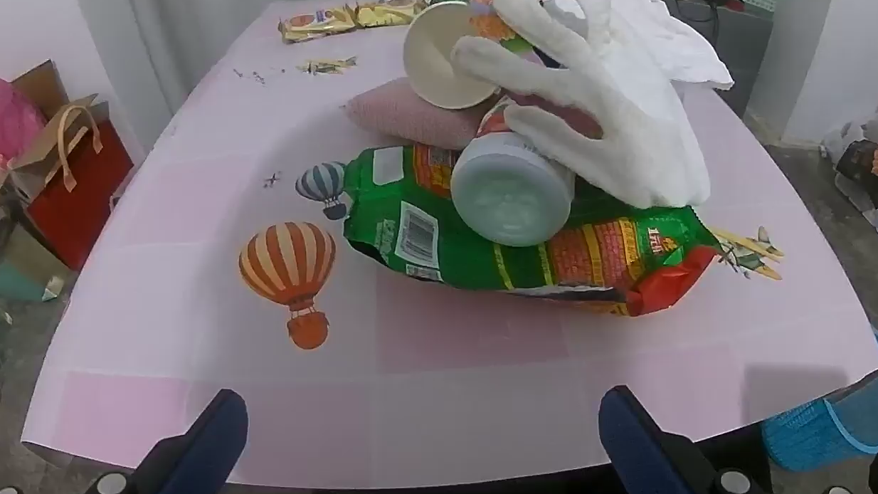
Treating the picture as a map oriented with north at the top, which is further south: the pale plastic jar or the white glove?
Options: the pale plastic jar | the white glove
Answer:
the pale plastic jar
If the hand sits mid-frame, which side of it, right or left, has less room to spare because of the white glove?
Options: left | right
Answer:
right
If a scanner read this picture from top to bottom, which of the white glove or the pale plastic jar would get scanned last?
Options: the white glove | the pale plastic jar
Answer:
the pale plastic jar
